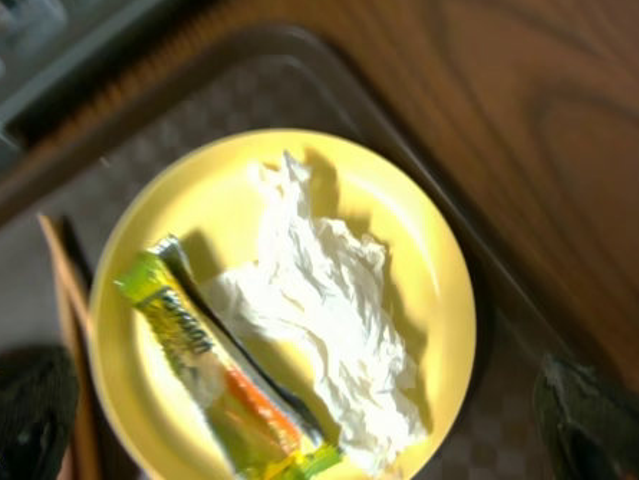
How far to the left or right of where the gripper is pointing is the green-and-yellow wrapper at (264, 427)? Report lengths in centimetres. left: 1.8 cm
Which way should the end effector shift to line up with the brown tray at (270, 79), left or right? left
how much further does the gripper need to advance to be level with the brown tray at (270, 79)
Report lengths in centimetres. 20.9 cm
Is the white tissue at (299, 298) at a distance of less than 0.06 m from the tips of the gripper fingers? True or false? false
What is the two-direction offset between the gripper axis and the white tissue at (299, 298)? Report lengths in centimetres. left: 0.1 cm; down: 5.8 cm
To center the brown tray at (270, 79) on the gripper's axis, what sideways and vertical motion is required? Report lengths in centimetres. left: 1.9 cm; up: 3.2 cm
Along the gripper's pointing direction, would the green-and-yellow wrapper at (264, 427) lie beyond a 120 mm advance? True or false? false
